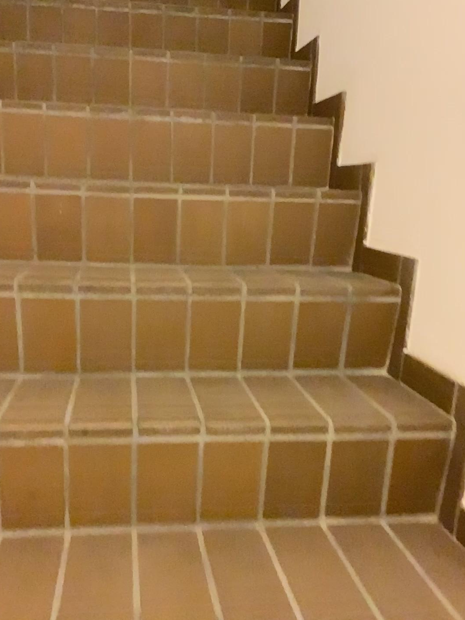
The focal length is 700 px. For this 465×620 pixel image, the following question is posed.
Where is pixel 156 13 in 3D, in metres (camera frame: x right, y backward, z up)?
(-0.25, -2.37, 0.99)

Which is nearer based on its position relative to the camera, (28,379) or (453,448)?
(453,448)

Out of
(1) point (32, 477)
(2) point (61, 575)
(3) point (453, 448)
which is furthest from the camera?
(3) point (453, 448)

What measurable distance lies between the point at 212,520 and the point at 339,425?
26cm

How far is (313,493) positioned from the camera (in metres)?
1.15

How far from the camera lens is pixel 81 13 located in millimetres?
2290

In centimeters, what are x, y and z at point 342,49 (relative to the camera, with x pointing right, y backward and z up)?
(28, -181, 66)

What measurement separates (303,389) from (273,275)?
0.85ft

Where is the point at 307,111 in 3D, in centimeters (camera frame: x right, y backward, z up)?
(21, -200, 56)

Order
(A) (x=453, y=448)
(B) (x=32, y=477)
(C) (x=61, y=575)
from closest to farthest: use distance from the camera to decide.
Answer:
(C) (x=61, y=575), (B) (x=32, y=477), (A) (x=453, y=448)

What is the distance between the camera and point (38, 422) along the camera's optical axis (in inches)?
43.8

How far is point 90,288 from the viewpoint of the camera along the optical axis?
1.31m

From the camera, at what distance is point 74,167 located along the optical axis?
1734mm

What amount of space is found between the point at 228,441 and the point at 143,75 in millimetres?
1338

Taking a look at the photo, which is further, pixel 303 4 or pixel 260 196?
pixel 303 4

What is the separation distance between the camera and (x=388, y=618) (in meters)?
0.94

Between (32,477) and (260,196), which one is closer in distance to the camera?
(32,477)

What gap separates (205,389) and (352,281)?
15.1 inches

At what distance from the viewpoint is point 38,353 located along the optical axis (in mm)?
1300

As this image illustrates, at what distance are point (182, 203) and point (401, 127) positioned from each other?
1.60 ft

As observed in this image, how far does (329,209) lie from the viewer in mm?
1611

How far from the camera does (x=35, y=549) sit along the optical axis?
1.03 metres

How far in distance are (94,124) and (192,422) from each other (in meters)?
1.03
